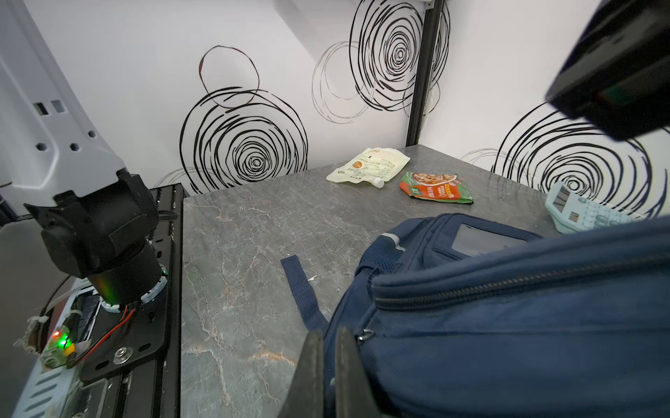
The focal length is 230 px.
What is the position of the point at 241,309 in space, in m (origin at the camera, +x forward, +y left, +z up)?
(0.288, 0.107, -0.118)

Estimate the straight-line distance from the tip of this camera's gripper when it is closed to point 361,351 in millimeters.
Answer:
40

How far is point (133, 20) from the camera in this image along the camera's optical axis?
412 mm

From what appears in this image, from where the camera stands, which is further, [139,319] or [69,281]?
[69,281]

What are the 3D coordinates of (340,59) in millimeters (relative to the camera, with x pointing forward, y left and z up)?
(610, -34, 363)

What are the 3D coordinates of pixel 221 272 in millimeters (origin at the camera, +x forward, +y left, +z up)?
(337, 154, -88)

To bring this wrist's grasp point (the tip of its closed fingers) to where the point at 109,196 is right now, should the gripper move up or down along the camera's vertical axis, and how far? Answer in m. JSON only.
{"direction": "up", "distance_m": 0.060}

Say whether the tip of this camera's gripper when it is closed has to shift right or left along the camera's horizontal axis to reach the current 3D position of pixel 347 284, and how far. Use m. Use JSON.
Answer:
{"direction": "right", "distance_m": 0.028}

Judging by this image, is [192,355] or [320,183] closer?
[192,355]

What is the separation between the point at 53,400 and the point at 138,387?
0.234ft

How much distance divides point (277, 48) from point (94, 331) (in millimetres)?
562

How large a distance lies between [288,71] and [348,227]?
0.39 meters

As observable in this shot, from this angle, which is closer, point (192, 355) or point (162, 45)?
point (192, 355)

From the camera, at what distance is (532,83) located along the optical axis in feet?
1.74

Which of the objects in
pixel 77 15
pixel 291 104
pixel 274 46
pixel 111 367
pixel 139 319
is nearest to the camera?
pixel 111 367

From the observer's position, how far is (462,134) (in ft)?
2.28

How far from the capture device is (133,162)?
0.50 m

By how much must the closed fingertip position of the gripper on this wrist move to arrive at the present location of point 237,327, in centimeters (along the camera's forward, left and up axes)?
(17.5, 10.3, -8.0)

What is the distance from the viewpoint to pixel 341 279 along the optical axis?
32.4 cm

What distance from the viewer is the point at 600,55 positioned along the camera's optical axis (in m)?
0.08

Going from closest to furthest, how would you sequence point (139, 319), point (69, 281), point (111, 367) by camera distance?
point (111, 367) < point (139, 319) < point (69, 281)

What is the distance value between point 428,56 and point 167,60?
0.68 metres

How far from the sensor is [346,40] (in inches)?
23.48

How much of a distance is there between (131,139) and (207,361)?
46.7cm

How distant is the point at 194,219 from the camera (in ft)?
1.46

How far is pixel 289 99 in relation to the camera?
1.943ft

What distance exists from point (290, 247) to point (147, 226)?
0.622 ft
